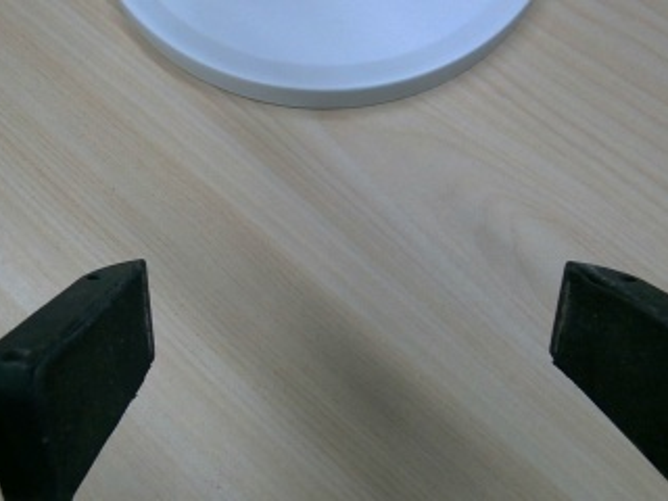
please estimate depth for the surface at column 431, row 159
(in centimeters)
I'd estimate 18.3 centimeters.
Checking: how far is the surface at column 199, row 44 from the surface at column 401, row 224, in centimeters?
Roughly 10.8 centimeters in a straight line.
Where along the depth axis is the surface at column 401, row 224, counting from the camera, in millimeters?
Around 176 millimeters.
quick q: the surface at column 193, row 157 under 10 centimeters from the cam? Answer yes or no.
No.
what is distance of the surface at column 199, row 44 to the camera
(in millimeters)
Roughly 178 millimeters from the viewpoint.
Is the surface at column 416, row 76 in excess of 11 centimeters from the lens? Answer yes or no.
Yes.
